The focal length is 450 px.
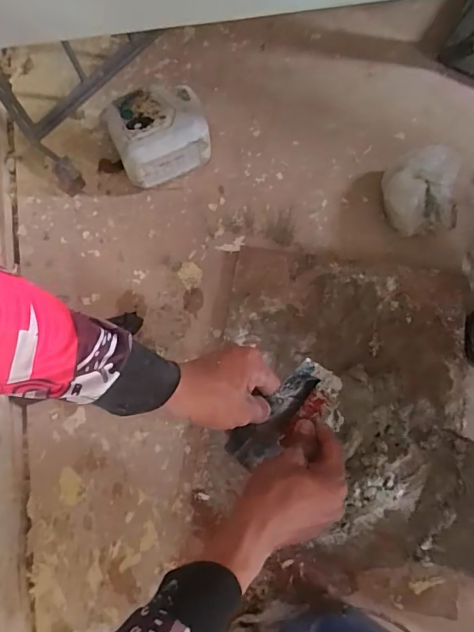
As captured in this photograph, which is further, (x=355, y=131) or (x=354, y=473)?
(x=355, y=131)

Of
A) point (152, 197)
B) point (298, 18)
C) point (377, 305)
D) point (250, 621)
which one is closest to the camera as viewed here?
point (250, 621)

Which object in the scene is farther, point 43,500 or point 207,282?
point 207,282

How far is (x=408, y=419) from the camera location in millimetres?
620

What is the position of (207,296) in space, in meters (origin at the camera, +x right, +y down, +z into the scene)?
(-0.048, -0.032, 0.723)

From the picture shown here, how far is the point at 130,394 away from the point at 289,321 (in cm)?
38.0

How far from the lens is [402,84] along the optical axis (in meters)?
0.890

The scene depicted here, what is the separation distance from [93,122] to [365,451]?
2.452 ft

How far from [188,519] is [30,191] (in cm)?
60.7

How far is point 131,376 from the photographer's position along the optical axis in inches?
13.33

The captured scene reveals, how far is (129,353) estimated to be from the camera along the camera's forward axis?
336mm

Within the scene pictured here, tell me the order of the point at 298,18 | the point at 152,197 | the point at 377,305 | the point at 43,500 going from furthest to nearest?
the point at 298,18 → the point at 152,197 → the point at 377,305 → the point at 43,500

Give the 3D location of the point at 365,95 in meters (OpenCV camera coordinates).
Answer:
(0.253, -0.434, 0.878)

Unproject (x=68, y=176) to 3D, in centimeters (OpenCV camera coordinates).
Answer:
(-28.0, -23.3, 74.4)

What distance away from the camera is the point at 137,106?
73.7 cm

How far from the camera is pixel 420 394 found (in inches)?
25.29

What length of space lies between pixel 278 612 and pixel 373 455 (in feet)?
0.747

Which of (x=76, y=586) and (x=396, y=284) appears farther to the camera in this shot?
(x=396, y=284)

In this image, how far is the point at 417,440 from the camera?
632 mm

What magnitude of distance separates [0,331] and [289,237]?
0.550m

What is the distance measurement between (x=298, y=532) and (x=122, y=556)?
1.103 feet

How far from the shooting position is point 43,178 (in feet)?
2.651

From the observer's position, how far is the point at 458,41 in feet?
2.820
